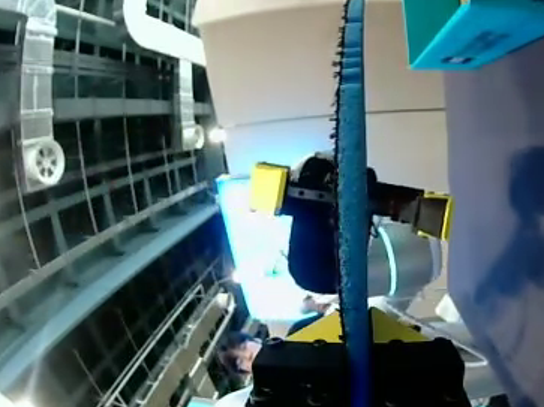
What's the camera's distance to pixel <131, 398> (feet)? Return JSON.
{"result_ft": 14.9}

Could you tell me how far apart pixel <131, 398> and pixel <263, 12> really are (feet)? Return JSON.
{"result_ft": 19.8}

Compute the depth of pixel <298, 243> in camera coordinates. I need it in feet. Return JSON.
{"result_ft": 0.8}

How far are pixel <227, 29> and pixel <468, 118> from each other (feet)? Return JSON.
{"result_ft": 4.7}

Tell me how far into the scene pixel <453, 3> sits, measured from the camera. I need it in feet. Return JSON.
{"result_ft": 1.7}

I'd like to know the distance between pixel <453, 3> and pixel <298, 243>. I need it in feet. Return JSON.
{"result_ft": 2.1}

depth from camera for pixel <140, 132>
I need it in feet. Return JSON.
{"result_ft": 18.7}

